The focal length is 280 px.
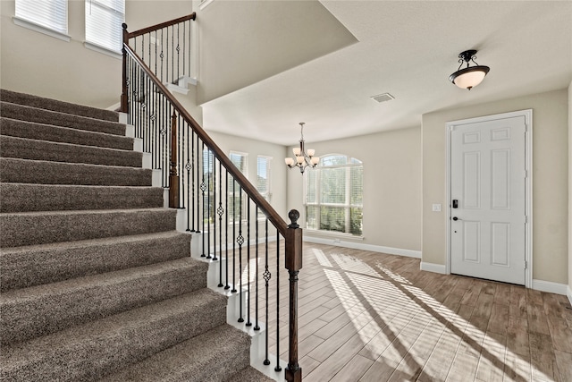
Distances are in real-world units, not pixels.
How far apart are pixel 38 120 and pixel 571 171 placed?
607 centimetres

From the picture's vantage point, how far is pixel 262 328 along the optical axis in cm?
192

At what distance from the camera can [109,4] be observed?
179 inches

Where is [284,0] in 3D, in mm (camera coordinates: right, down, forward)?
(-17, -2375, 3479)

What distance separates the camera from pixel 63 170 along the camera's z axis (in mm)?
2277

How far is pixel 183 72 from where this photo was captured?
15.7 ft

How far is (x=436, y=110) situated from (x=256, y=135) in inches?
152

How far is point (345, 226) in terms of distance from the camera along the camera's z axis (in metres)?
6.98

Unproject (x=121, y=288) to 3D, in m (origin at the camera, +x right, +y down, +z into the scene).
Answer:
(-0.99, 0.58, 1.67)

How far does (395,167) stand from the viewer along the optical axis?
6.15m

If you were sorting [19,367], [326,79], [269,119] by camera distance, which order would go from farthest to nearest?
[269,119] > [326,79] > [19,367]

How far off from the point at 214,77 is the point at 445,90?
11.0 ft

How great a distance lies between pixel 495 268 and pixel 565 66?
2782 mm

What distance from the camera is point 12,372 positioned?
114cm

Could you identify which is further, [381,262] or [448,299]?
[381,262]

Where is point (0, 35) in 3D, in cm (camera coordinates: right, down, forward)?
(-370, -202, 361)

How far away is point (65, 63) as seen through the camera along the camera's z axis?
4.12 metres

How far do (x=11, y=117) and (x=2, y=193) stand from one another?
1.23 m

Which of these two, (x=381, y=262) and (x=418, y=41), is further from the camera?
(x=381, y=262)

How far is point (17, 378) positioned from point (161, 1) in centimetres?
583

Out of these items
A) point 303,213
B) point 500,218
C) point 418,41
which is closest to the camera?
point 418,41

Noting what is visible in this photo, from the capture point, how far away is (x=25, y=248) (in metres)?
1.65

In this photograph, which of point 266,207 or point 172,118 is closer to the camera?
point 266,207
